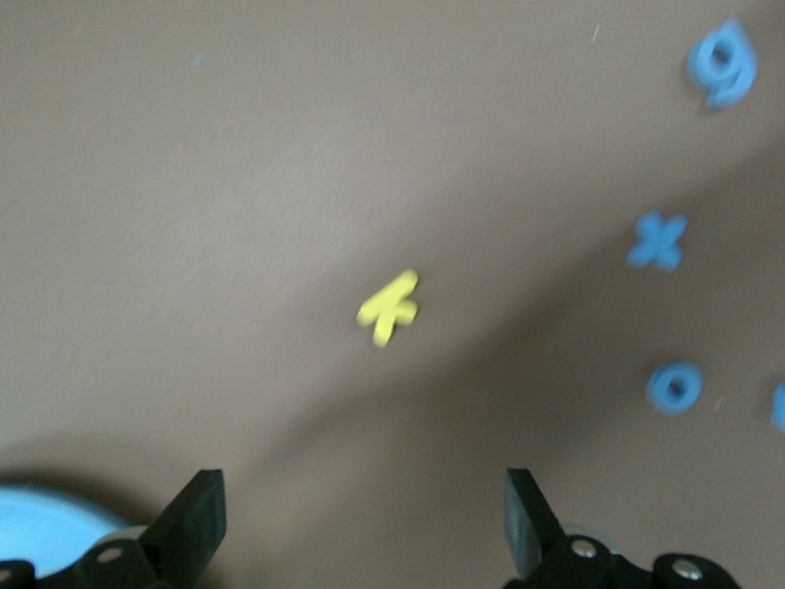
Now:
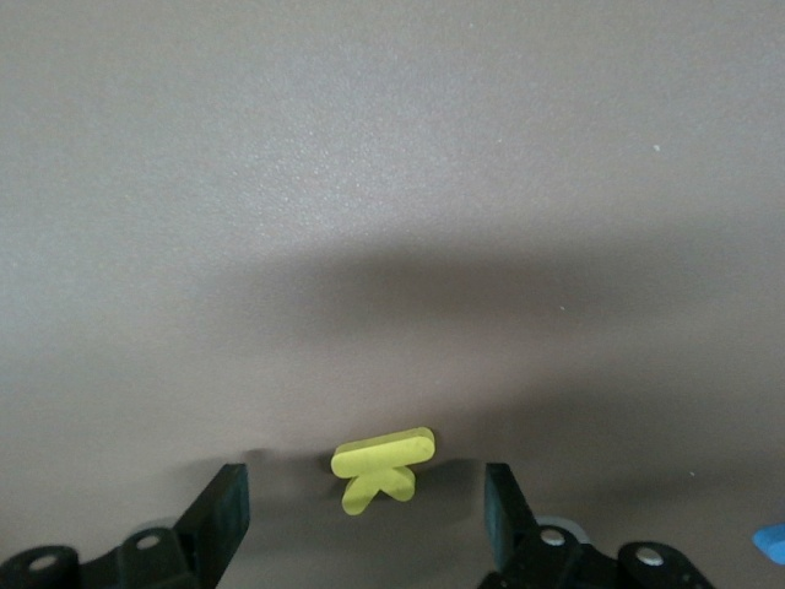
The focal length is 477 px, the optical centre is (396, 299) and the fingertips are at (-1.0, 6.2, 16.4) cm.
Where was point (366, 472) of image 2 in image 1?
[381, 314]
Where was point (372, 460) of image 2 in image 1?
[382, 305]
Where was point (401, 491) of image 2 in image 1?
[406, 320]
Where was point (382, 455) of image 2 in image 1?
[388, 299]
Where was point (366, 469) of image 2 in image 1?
[380, 312]
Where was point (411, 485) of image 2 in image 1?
[411, 309]
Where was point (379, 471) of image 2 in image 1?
[389, 311]
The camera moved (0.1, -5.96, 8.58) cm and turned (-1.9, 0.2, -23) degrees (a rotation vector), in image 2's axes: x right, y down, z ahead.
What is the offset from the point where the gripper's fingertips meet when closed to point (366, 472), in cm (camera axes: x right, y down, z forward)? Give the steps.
Match in image 1: (381, 314)
Lens distortion: small
Corrected for the turn = (381, 314) rotated by (1.9, -0.2, 23) degrees = (378, 291)
Parallax in y = 291 − 472 = -181 px
Pixels from centre = 291 − 299 = -8 px
Depth = (focal length × move down − pixels from centre × move ahead) ÷ parallax = (477 × (-5.96) − (-8) × 8.58) ÷ (-181) = (-2842.92 − (-68.64)) ÷ (-181) = -2774.28 ÷ (-181) = 15.3 cm
Right of the camera = (x − centre x) × depth ÷ focal length = (366 − 396) × 15.3 ÷ 477 = -1.0 cm
Down from the camera = (y − centre y) × depth ÷ focal length = (472 − 299) × 15.3 ÷ 477 = 5.5 cm
Offset = (right, down, depth) − fingertips = (-1.0, 5.5, 15.3) − (-1.0, 6.2, 16.4) = (0.0, -0.7, -1.1) cm
Would the fingertips close on that exact spot? yes
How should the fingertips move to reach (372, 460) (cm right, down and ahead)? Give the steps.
Match in image 1: (382, 305)
Lens distortion: small
Corrected for the turn = (382, 305) rotated by (1.9, -0.2, 23) degrees = (382, 283)
Parallax in y = 283 − 460 = -177 px
Pixels from centre = 283 − 299 = -16 px
Depth = (focal length × move down − pixels from centre × move ahead) ÷ parallax = (477 × (-5.96) − (-16) × 8.58) ÷ (-177) = (-2842.92 − (-137.28)) ÷ (-177) = -2705.64 ÷ (-177) = 15.3 cm
Right of the camera = (x − centre x) × depth ÷ focal length = (372 − 396) × 15.3 ÷ 477 = -0.8 cm
Down from the camera = (y − centre y) × depth ÷ focal length = (460 − 299) × 15.3 ÷ 477 = 5.2 cm
Offset = (right, down, depth) − fingertips = (-0.8, 5.2, 15.3) − (-1.0, 6.2, 16.4) = (0.2, -1.0, -1.1) cm
Would the fingertips close on that exact spot? maybe
